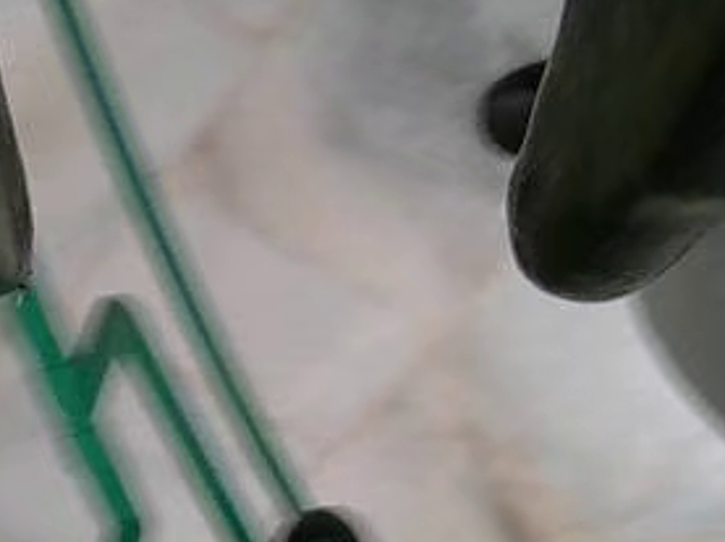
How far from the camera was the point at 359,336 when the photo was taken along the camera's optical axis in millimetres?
856

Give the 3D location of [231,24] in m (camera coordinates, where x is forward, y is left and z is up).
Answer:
(0.757, 0.095, 0.174)

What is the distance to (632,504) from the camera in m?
0.932

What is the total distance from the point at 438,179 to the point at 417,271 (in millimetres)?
75

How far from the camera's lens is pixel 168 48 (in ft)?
2.496

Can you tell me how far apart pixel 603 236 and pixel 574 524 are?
89.3 cm

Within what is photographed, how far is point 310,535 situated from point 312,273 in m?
0.657

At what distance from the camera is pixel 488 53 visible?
2.544 feet

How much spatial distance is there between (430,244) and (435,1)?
18.0 centimetres

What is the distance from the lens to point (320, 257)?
2.711 ft

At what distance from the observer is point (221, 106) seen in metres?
0.778

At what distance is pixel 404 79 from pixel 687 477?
0.423 meters

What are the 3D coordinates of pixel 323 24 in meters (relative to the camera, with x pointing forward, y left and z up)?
(0.761, 0.030, 0.173)

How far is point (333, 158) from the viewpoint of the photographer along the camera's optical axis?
0.797 metres

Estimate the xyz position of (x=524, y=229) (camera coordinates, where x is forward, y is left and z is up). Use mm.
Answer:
(120, -17, 4)

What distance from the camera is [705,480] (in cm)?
92.4

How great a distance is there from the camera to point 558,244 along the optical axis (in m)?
0.103
